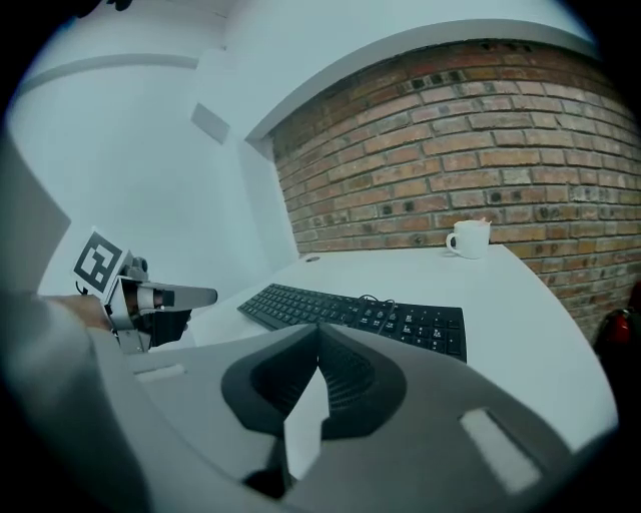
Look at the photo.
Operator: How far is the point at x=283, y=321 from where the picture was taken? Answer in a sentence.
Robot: The estimated depth of the point at x=283, y=321 from the camera is 25.9 cm.
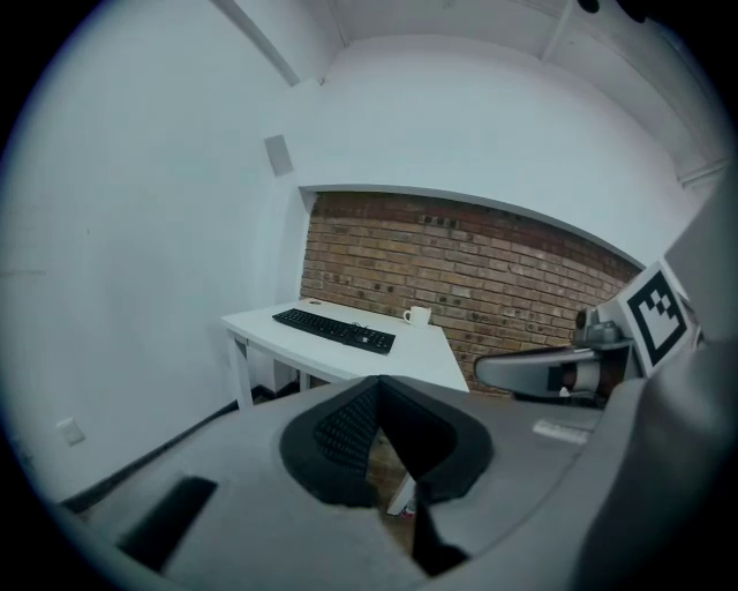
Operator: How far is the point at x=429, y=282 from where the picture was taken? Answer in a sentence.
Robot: The estimated depth of the point at x=429, y=282 from the camera is 90.1 cm.
